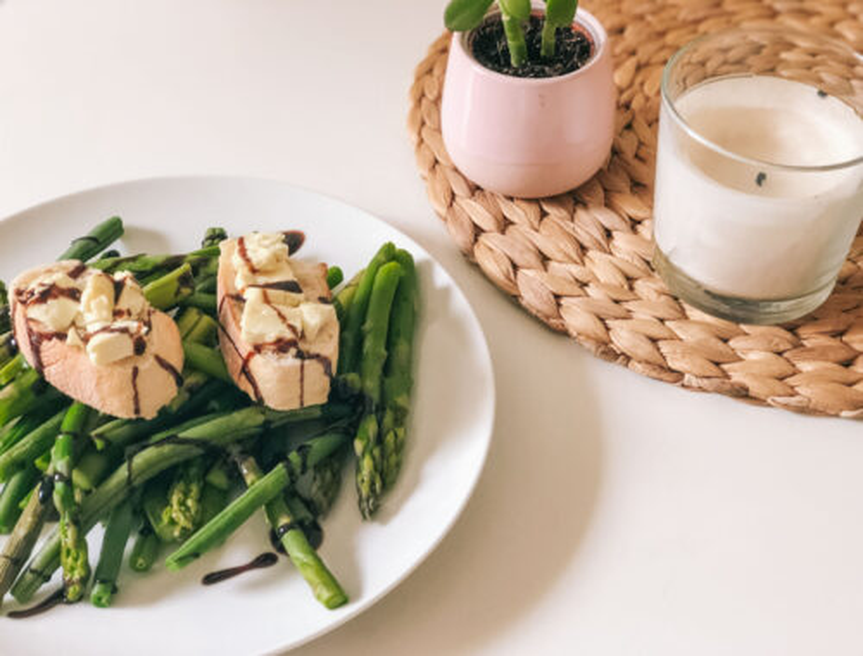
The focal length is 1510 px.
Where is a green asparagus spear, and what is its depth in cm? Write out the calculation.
Pixel: (142, 473)
Opposite edges: (14, 587), (259, 408)
Apparent span = sqrt((259 - 14)^2 + (587 - 408)^2) = 303 px
Actual span: about 14.0 cm
Distance = focal length * actual span / apparent span = 1510 * 14.0 / 303 = 69.8 cm
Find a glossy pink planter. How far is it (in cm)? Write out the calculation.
Pixel: (529, 121)
Opposite edges: (442, 132), (613, 111)
Apparent span = sqrt((613 - 442)^2 + (132 - 111)^2) = 172 px
Actual span: about 9.2 cm
Distance = focal length * actual span / apparent span = 1510 * 9.2 / 172 = 80.8 cm
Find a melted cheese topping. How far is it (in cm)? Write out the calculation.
Pixel: (92, 313)
Opposite edges: (23, 290), (149, 330)
Apparent span = sqrt((149 - 23)^2 + (330 - 290)^2) = 132 px
Actual span: about 6.2 cm
Distance = focal length * actual span / apparent span = 1510 * 6.2 / 132 = 70.9 cm
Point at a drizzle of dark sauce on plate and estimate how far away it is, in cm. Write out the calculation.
Pixel: (242, 568)
Opposite edges: (202, 582), (277, 556)
Apparent span = sqrt((277 - 202)^2 + (582 - 556)^2) = 79 px
Actual span: about 3.6 cm
Distance = focal length * actual span / apparent span = 1510 * 3.6 / 79 = 68.8 cm
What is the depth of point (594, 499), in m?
0.727
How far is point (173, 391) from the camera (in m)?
0.712
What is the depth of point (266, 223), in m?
0.826
